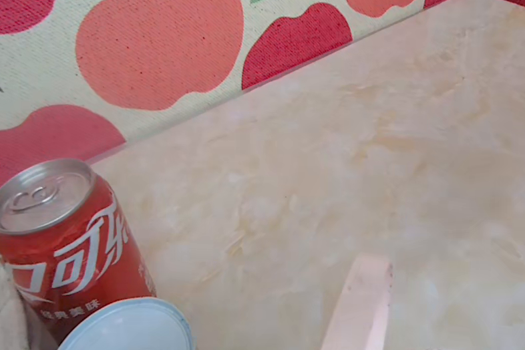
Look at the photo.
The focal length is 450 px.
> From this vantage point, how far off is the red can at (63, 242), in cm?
Looks like 23.1 centimeters.
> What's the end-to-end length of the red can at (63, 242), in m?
Probably 0.085 meters.
